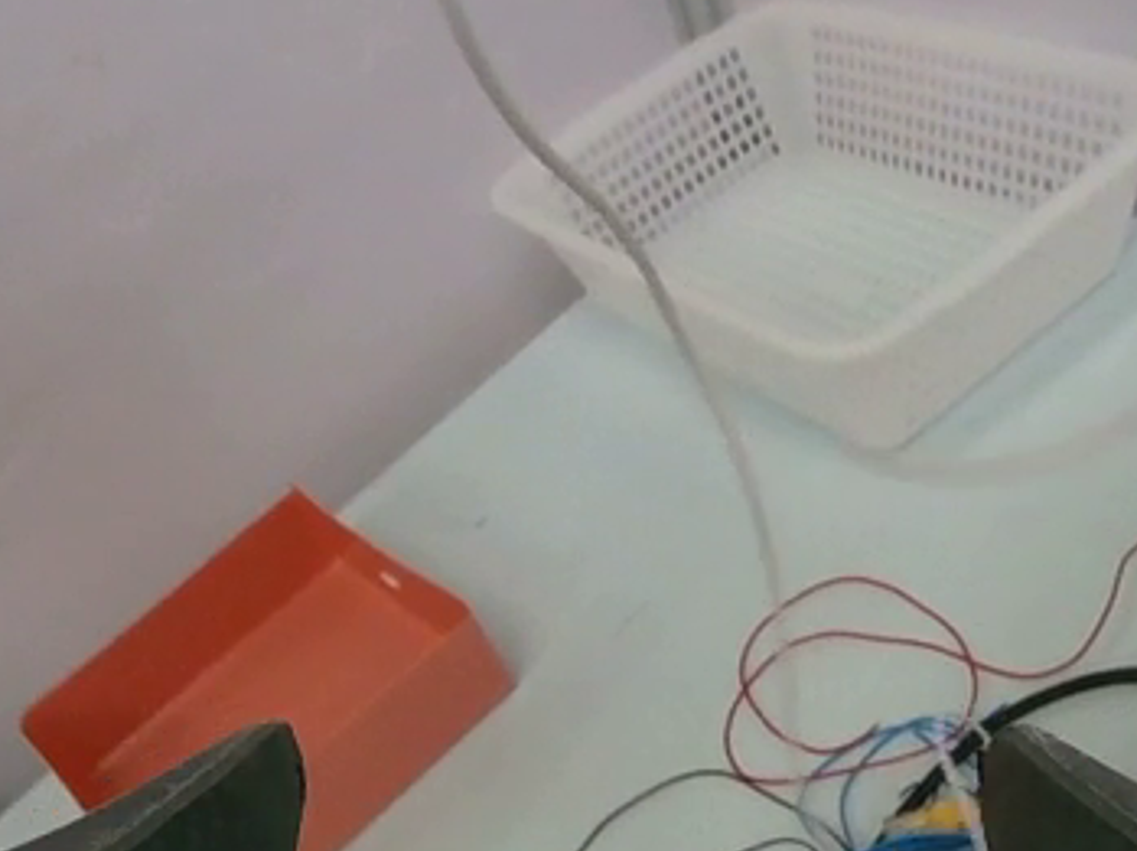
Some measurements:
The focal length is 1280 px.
What is the distance between the white basket at (868, 194) and the orange bin at (301, 630), measured point to point?
=> 46.2 cm
Range to the orange bin at (301, 630)?
=> 73.5 cm
Tell me the distance between the camera and the white basket at (868, 194).
=> 84.2 cm
narrower than 60 cm, the white basket at (868, 194)?
=> Yes
